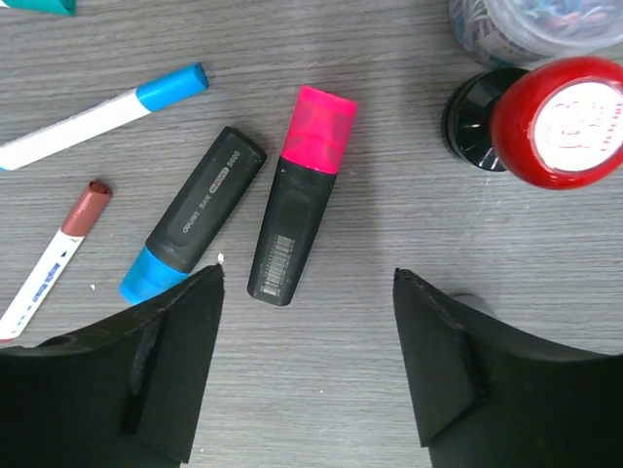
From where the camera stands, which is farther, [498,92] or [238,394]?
[238,394]

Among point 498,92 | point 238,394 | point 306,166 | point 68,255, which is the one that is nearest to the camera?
point 498,92

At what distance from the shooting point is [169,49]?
0.175m

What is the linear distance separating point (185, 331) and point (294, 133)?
9.5 centimetres

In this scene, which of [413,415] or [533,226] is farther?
[413,415]

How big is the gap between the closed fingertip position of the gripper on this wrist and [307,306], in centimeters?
6.0

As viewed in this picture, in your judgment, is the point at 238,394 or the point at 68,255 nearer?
the point at 68,255

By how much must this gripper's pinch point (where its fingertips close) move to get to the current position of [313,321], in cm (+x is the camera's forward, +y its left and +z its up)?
(5.8, -0.3, -3.0)

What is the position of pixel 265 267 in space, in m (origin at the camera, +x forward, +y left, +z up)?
(0.187, 0.023, -0.017)

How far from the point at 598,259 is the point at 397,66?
0.133m

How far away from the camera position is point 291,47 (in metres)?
0.169

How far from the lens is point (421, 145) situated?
0.175 metres

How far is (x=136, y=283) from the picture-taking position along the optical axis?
0.194 meters

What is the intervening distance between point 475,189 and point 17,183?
9.33 inches

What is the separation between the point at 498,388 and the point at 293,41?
157mm

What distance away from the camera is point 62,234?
197 mm

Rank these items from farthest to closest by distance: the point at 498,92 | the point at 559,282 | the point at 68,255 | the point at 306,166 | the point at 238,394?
the point at 238,394 > the point at 68,255 > the point at 559,282 > the point at 306,166 > the point at 498,92

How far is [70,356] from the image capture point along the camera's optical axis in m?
0.062

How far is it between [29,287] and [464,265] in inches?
9.27

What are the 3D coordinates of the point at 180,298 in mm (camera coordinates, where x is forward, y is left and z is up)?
(109, 38, -19)

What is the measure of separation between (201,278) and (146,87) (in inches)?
3.86

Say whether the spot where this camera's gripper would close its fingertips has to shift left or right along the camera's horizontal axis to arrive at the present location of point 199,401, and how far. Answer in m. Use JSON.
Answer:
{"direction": "left", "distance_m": 0.034}

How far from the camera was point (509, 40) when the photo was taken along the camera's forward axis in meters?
0.122

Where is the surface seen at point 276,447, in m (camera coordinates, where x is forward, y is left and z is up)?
(0.235, 0.022, -0.133)

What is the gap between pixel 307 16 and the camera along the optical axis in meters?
0.165

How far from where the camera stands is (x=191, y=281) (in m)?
0.128

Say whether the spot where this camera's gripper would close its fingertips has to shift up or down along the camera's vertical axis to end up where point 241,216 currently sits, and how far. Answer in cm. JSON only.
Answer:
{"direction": "up", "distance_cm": 2.6}
